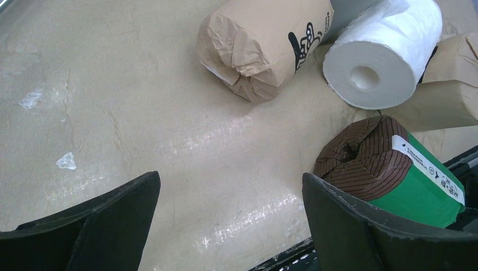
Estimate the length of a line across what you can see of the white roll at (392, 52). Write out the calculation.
Real size ≈ 10.0 cm
Edge pixels: (344, 29), (424, 68)
Size in pixels = √((424 - 344)² + (68 - 29)²) = 89 px
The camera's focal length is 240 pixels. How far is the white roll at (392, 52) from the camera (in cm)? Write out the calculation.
Depth = focal length × real size / size in pixels = 240 × 10.0 / 89 = 27.0 cm
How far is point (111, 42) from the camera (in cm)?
26.8
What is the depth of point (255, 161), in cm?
30.2
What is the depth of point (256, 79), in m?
0.24
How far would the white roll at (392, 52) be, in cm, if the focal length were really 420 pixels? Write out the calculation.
Depth = focal length × real size / size in pixels = 420 × 10.0 / 89 = 47.2 cm
